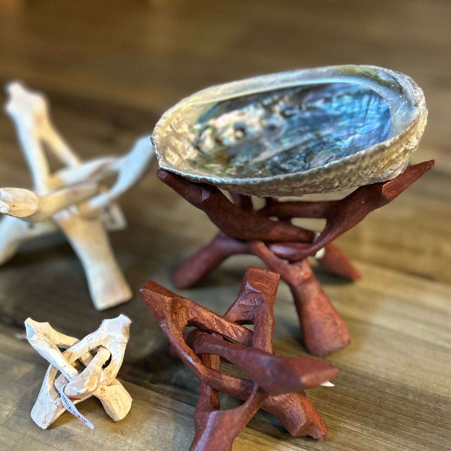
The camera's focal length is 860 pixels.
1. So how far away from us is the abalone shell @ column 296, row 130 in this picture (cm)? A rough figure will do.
48 centimetres
